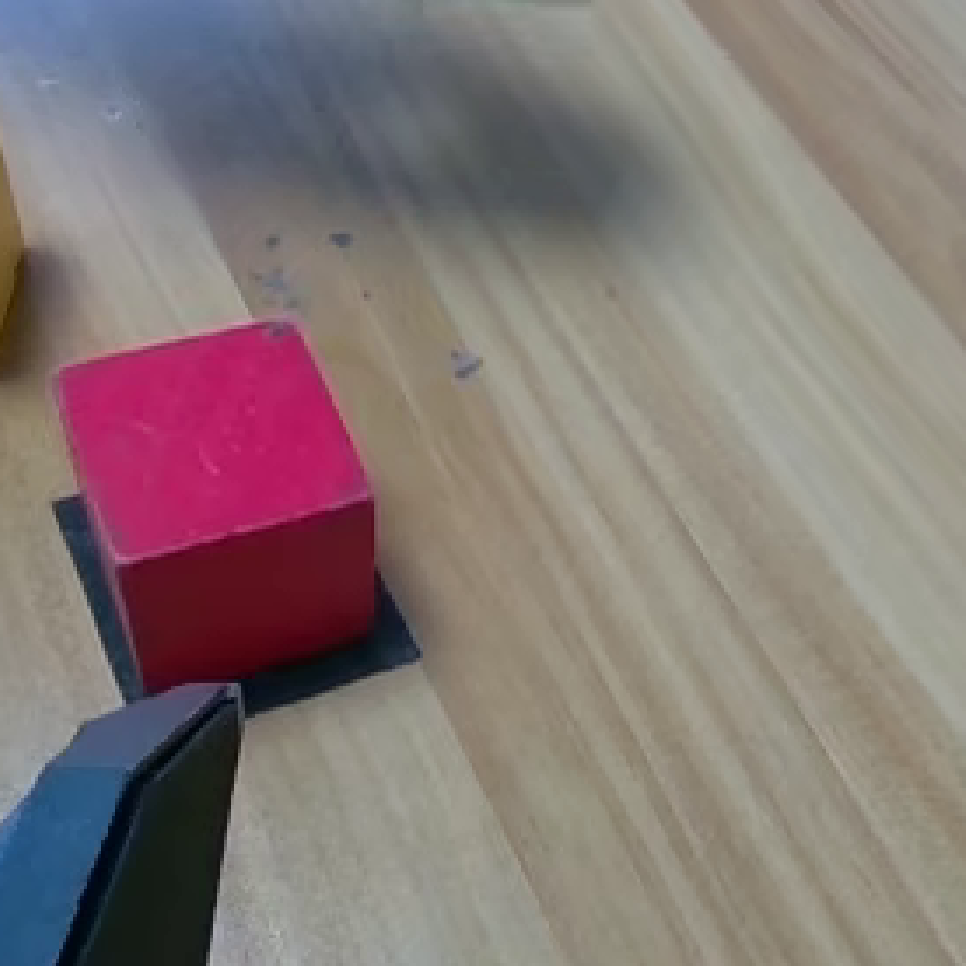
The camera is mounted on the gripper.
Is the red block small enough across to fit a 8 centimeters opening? Yes.
